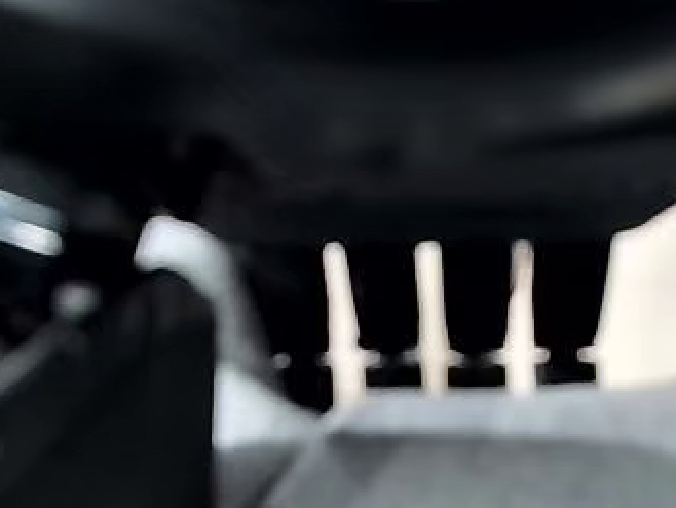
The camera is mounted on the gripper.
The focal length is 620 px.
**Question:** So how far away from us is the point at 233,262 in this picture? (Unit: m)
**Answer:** Maybe 0.132 meters.

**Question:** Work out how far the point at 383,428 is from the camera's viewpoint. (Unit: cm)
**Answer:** Maybe 13.2 centimeters.

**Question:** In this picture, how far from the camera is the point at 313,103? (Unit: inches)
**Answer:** Looks like 2.2 inches.

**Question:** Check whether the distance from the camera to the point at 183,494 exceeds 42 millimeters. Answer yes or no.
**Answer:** yes

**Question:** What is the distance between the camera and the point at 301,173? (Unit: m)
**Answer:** The depth is 0.066 meters.

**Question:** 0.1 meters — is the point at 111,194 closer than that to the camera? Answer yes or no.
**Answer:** yes

